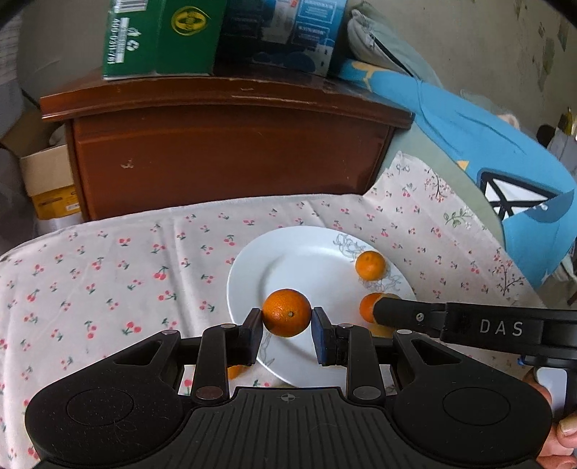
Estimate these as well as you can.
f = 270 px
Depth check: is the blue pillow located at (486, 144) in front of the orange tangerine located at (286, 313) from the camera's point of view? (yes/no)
no

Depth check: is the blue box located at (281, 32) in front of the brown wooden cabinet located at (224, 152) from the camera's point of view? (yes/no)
no

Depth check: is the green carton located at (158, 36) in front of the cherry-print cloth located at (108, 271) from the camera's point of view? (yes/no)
yes

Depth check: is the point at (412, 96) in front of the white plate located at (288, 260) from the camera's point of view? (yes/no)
no

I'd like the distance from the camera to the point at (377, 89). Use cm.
40.8 cm.

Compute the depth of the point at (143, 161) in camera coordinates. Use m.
The point at (143, 161) sits about 0.259 m away.

